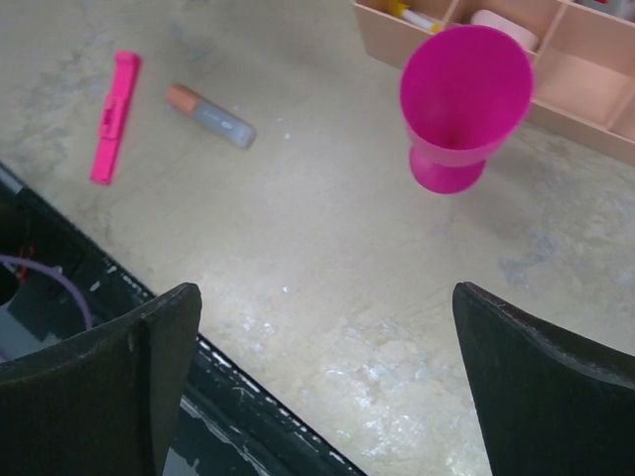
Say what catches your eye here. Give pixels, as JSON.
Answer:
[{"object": "magenta glass", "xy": [466, 99]}]

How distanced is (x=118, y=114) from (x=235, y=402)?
14.03 inches

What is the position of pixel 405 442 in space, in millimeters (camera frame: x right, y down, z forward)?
(86, 201, 414)

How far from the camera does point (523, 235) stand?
1.332 ft

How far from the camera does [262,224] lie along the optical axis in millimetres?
470

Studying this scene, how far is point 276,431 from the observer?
0.44 m

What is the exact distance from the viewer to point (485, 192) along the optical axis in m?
0.42

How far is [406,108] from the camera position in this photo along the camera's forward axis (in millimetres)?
296

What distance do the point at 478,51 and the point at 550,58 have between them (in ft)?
0.50

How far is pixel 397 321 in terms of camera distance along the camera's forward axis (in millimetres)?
427

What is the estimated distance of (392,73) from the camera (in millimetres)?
451

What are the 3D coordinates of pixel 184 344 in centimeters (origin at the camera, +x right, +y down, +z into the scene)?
(-4.1, 3.3, 13.4)

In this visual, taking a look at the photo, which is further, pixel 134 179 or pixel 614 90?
pixel 134 179

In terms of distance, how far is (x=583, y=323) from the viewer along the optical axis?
1.267 ft

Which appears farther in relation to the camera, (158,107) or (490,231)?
(158,107)

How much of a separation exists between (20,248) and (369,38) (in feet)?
1.52

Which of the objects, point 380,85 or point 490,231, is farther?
point 380,85

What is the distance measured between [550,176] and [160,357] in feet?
1.32
